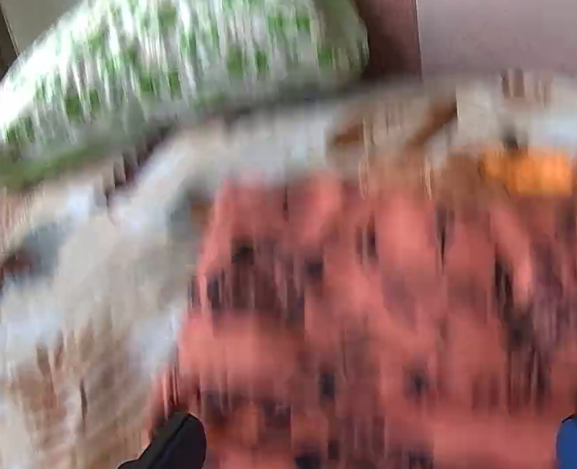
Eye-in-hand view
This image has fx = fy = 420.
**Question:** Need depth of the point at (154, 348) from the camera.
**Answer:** 25.3 centimetres.

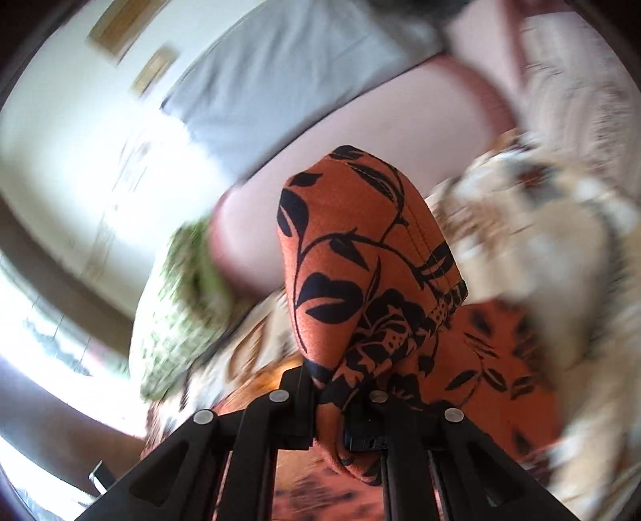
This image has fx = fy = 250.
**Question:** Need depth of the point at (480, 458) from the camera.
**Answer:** 4.6 centimetres.

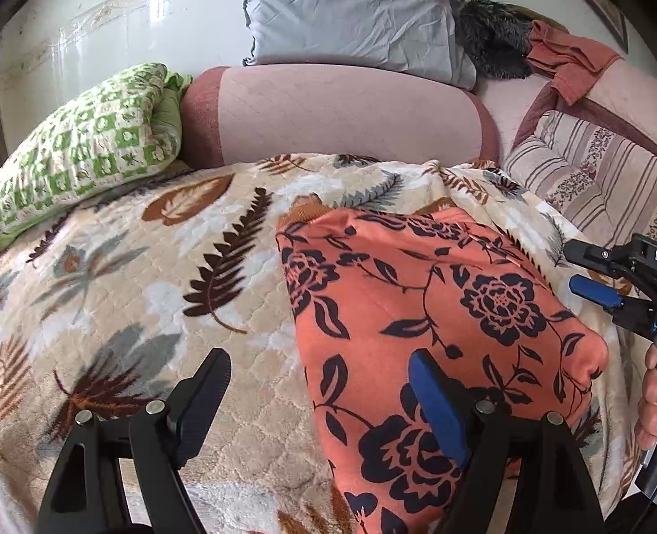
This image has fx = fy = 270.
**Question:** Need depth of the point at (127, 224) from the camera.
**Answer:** 30.3 centimetres.

